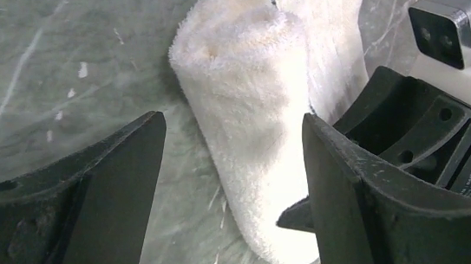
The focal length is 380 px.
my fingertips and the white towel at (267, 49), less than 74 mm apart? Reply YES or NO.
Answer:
YES.
